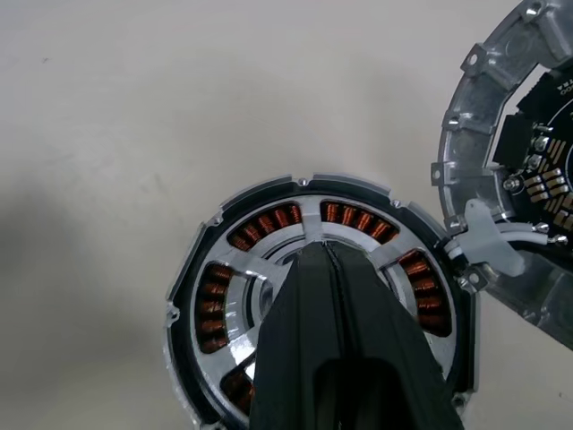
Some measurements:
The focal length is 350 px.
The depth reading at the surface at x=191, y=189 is 0.164 meters.
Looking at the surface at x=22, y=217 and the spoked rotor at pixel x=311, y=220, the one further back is the surface at x=22, y=217.
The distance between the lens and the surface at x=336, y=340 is 0.060 meters.
